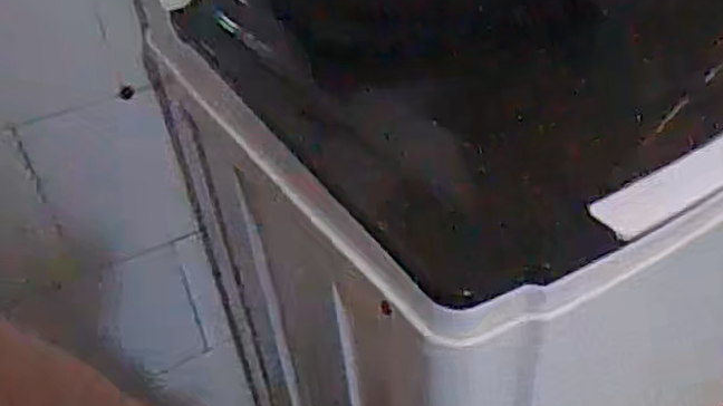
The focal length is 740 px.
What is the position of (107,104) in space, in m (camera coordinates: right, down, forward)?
(-0.175, -0.072, 0.568)

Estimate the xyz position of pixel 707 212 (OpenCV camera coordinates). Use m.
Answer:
(0.173, 0.005, 0.341)

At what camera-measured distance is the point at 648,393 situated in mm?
610

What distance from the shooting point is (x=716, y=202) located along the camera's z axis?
13.48 inches

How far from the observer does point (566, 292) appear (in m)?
0.32

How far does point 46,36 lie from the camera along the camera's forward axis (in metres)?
0.52

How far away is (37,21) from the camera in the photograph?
0.51 m

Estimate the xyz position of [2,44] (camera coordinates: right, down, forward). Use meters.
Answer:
(-0.225, -0.104, 0.523)

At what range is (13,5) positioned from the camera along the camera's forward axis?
0.50m

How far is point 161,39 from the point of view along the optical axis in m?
0.53

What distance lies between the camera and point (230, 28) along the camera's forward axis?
52.6cm

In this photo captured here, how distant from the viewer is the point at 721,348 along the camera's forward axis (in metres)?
0.58
